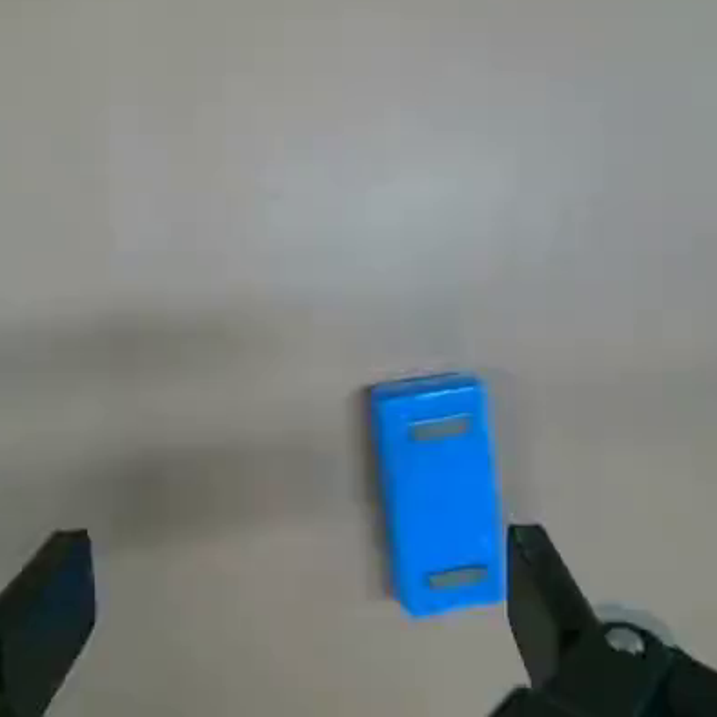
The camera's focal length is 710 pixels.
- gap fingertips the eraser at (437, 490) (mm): 196
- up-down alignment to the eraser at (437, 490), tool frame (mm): 66 down
